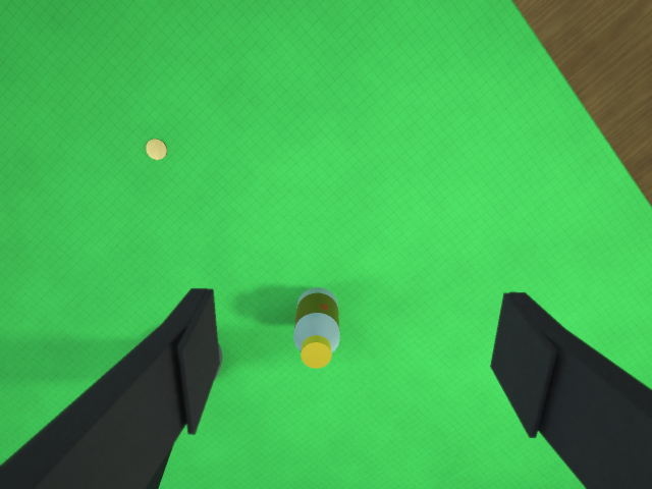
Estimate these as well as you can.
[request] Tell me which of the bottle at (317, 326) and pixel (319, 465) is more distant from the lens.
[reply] Pixel (319, 465)
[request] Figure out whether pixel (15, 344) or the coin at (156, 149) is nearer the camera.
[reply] The coin at (156, 149)
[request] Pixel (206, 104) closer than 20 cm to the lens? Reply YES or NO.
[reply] NO
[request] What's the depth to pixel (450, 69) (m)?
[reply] 0.448 m
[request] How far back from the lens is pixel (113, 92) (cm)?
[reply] 45.5 cm
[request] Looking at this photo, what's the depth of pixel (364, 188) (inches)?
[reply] 19.3 in
